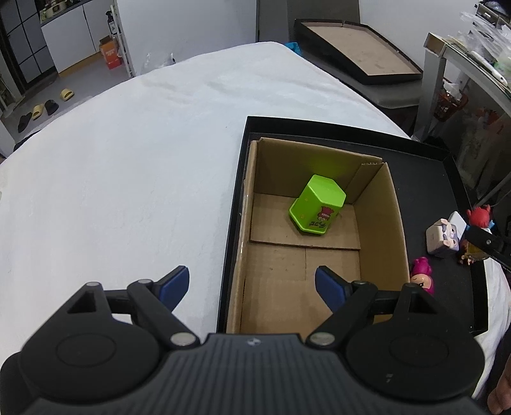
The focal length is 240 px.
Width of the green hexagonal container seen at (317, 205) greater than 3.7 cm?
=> yes
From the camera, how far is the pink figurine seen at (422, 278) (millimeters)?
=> 243 mm
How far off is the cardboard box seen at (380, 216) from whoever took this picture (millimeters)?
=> 242 mm
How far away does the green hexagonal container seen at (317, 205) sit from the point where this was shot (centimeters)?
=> 25.4 cm
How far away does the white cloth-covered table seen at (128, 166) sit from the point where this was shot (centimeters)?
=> 36.5 cm
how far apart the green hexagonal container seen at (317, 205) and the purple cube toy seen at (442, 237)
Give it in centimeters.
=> 20.8 cm
